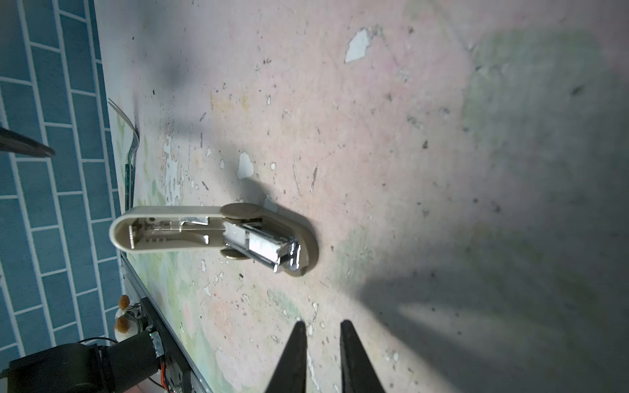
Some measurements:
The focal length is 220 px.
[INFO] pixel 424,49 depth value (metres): 0.077
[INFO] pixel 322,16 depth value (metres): 0.102
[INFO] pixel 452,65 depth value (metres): 0.073
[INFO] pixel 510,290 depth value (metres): 0.070
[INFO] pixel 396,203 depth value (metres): 0.090
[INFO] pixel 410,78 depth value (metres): 0.081
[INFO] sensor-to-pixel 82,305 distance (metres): 0.511
